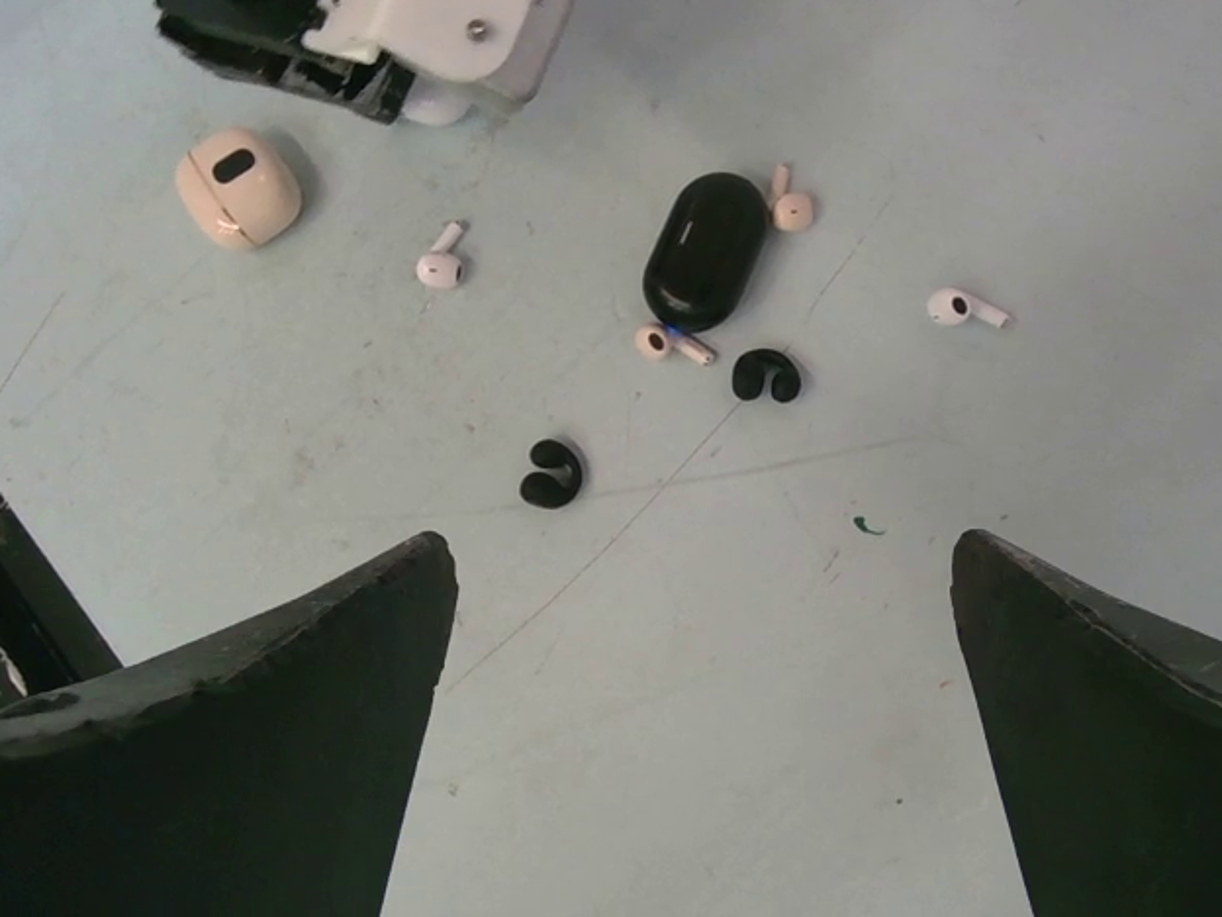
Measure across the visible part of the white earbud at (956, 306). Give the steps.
Actual span ≈ 2.9 cm
Edges: (928, 305), (1001, 310)
Apparent span = sqrt((1001 - 928)^2 + (310 - 305)^2) = 73 px
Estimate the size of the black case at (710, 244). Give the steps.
Actual span ≈ 6.5 cm
Edges: (673, 328), (740, 178)
Apparent span = sqrt((740 - 673)^2 + (328 - 178)^2) = 164 px
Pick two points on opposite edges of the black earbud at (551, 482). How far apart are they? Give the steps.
Actual span ≈ 2.7 cm
Edges: (544, 509), (563, 443)
Apparent span = sqrt((563 - 544)^2 + (509 - 443)^2) = 69 px
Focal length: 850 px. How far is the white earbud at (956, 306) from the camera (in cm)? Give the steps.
Distance = focal length * actual span / apparent span = 850 * 2.9 / 73 = 33.8 cm
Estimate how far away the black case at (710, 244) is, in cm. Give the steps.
Distance = focal length * actual span / apparent span = 850 * 6.5 / 164 = 33.7 cm
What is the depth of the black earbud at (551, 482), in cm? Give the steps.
Distance = focal length * actual span / apparent span = 850 * 2.7 / 69 = 33.3 cm
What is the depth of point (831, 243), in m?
0.34
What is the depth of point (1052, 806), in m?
0.11
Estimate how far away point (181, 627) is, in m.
0.34
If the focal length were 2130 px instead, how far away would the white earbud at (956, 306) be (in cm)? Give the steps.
Distance = focal length * actual span / apparent span = 2130 * 2.9 / 73 = 84.6 cm
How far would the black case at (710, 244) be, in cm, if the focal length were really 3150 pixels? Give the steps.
Distance = focal length * actual span / apparent span = 3150 * 6.5 / 164 = 124.8 cm
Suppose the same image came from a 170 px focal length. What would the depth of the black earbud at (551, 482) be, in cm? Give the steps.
Distance = focal length * actual span / apparent span = 170 * 2.7 / 69 = 6.7 cm
